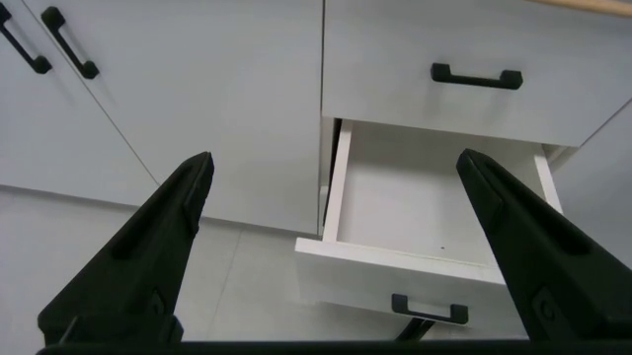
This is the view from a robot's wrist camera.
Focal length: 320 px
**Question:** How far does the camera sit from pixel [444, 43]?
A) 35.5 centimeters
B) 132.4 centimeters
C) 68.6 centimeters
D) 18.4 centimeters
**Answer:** A

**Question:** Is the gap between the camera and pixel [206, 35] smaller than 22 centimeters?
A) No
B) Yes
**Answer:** A

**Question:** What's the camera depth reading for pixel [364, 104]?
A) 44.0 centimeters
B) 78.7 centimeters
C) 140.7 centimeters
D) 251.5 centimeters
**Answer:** A

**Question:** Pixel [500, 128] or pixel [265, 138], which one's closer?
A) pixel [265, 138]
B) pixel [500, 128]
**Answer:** B

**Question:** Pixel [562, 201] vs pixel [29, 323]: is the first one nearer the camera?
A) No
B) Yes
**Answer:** B

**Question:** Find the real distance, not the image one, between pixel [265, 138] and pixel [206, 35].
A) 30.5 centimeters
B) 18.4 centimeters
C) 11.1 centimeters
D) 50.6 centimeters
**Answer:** B

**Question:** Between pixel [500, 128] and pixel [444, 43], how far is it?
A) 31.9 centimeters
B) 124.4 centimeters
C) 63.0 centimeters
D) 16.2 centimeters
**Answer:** D

